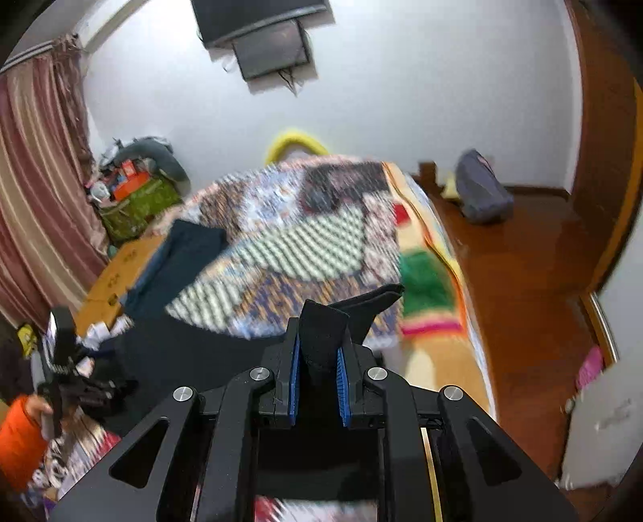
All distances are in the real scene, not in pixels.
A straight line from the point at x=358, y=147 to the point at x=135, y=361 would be 150.7 centimetres long.
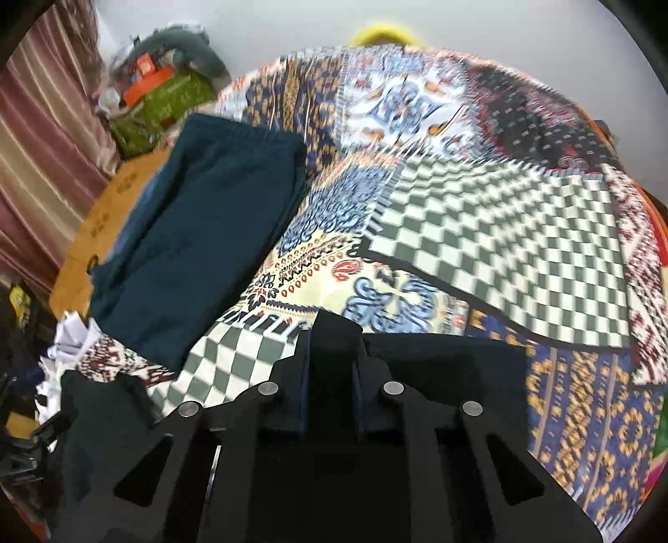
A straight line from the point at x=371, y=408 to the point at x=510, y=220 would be 22.9 centimetres long.
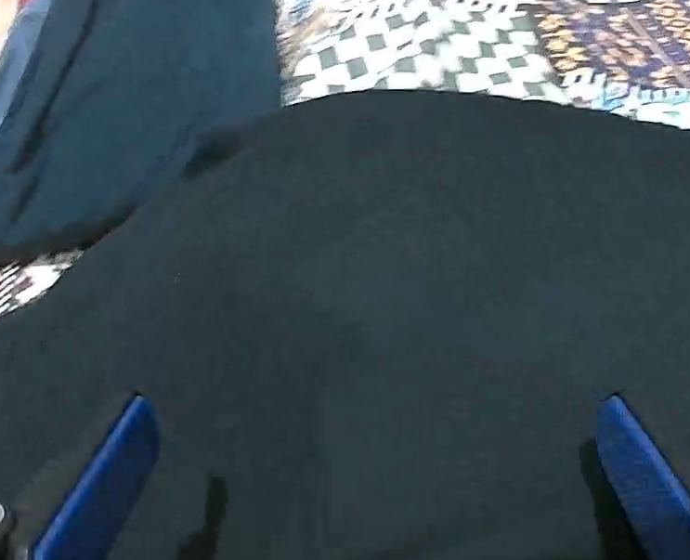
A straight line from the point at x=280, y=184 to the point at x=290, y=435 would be 10.3 centimetres long.
